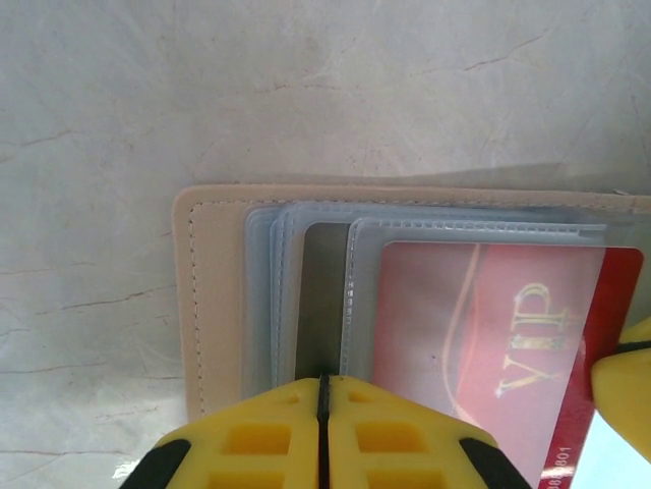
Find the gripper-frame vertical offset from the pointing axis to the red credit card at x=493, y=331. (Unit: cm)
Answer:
Up 1.7 centimeters.
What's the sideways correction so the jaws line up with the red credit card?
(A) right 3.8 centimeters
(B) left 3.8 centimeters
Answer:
(A) right 3.8 centimeters
